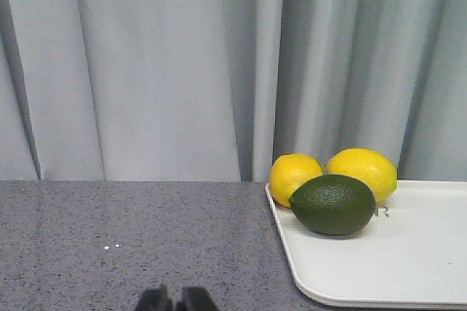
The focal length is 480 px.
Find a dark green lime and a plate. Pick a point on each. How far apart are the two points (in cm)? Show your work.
Dark green lime: pixel (333, 205), depth ≈ 49.1 cm
Plate: pixel (416, 258), depth ≈ 48.3 cm
Difference in the image plane ≈ 9.6 cm
Depth difference = 49.1 − 48.3 = 0.8 cm
Total distance = √(difference in the image plane² + depth difference²) = √(9.6² + 0.8²) = 9.6 cm
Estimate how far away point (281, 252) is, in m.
0.50
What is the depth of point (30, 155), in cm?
65.3
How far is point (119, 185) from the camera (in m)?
0.66
